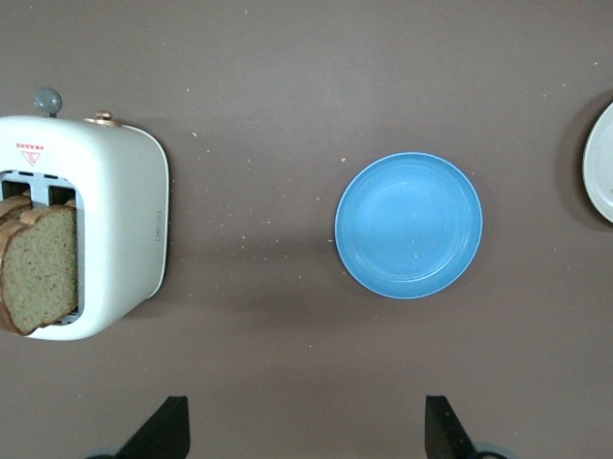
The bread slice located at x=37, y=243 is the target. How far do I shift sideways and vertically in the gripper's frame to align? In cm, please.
Left 25.0 centimeters; up 5.4 centimeters
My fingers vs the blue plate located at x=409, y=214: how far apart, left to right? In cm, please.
Right 11.3 centimeters
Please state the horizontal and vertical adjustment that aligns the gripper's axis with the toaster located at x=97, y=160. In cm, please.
Left 21.2 centimeters; up 13.0 centimeters
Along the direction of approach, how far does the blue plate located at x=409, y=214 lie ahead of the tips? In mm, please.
Around 393 millimeters
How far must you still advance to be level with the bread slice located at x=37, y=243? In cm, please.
Around 18.8 centimeters
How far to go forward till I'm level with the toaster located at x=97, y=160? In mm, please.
Around 221 millimeters
